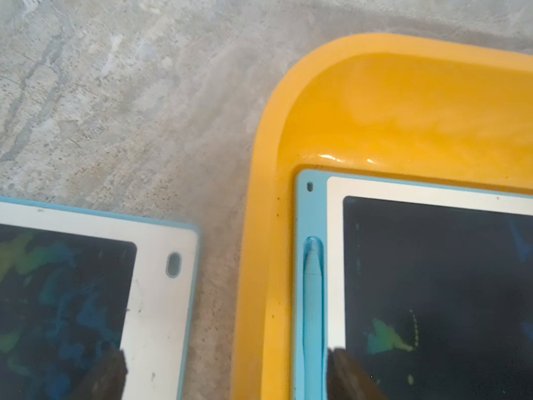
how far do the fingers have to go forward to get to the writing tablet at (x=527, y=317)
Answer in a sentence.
The writing tablet at (x=527, y=317) lies ahead of the gripper tips, along the gripper axis, by 6.0 cm.
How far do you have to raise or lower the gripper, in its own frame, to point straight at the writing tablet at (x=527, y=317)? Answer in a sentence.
In the gripper frame, the vertical correction needed to align with the writing tablet at (x=527, y=317) is 5.3 cm down.
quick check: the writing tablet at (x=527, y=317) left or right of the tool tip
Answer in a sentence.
Horizontally, the writing tablet at (x=527, y=317) is offset from the gripper to the right.
